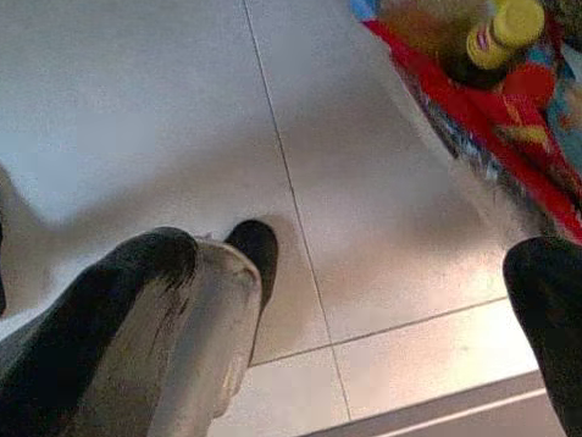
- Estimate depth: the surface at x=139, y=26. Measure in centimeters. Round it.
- 62 centimeters
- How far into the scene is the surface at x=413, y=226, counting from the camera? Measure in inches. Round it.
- 25 inches
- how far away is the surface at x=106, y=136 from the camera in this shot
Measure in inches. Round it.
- 25 inches
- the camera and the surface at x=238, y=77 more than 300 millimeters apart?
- yes
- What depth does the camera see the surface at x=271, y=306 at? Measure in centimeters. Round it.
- 65 centimeters
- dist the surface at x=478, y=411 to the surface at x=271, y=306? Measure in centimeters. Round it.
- 30 centimeters
